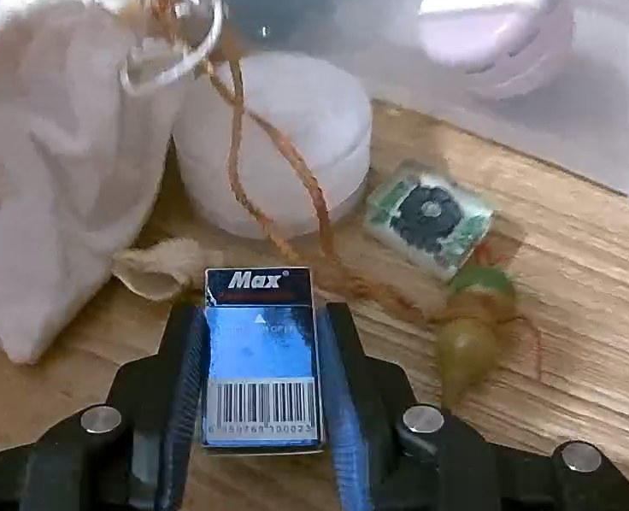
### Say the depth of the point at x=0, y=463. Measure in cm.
7 centimetres

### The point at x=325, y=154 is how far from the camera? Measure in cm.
15 centimetres

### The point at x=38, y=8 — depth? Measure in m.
0.13 metres

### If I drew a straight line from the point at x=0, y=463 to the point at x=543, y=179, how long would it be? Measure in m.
0.19 metres

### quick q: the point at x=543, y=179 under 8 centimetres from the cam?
Nope

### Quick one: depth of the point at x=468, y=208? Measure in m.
0.16 metres

